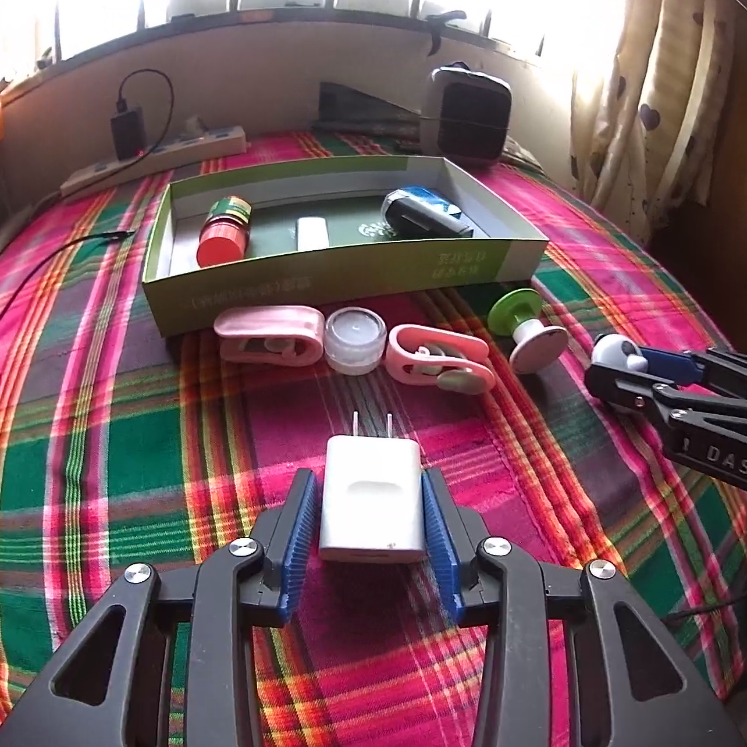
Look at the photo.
The green box and the white USB wall charger: which one is nearer to the camera?
(A) the green box
(B) the white USB wall charger
=> (B)
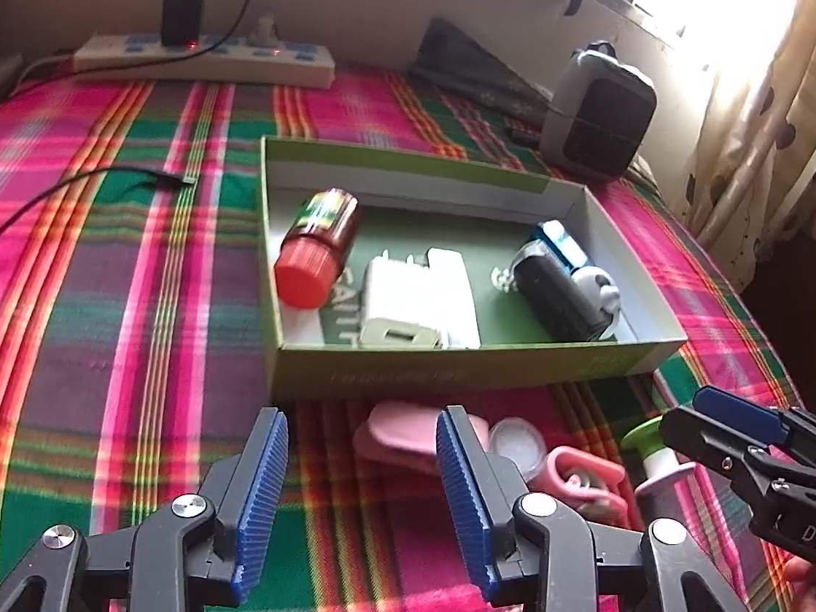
The pink clip at (584, 481) and the power strip: which one is nearer to the camera?
(A) the power strip
(B) the pink clip
=> (B)
